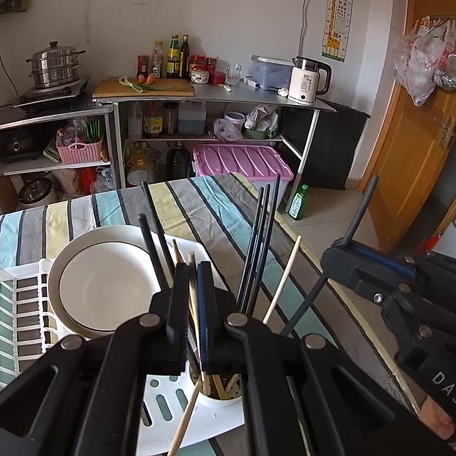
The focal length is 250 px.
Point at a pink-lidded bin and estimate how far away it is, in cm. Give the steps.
Position in the image: (260, 164)
Edge pixels: (194, 147), (290, 181)
Size in pixels = sqrt((290 - 194)**2 + (181 - 147)**2) = 102 px
Physical size ~ 58.9 cm
Distance = focal length * physical size / size in pixels = 250 * 58.9 / 102 = 144.4 cm
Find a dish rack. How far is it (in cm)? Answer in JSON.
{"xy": [11, 327], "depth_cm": 24.6}
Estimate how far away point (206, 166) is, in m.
1.332
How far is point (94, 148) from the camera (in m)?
1.074
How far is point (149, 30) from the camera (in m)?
1.152
